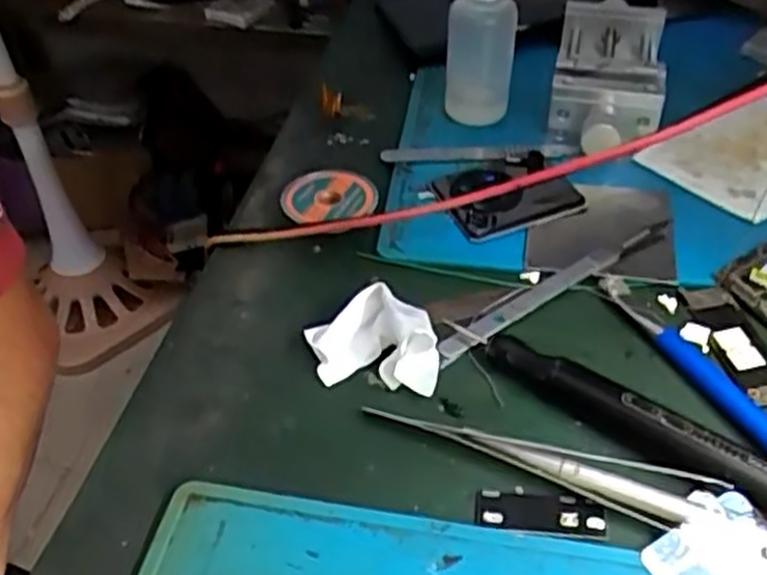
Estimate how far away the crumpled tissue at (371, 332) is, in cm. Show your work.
Edge pixels: (303, 337), (437, 337)
Physical size ≈ 5.4 cm
Size in the image = 437 - 303 = 134 px
Focal length ≈ 820 px
Depth = focal length · physical size / size in the image = 820 · 5.4 / 134 = 33.0 cm
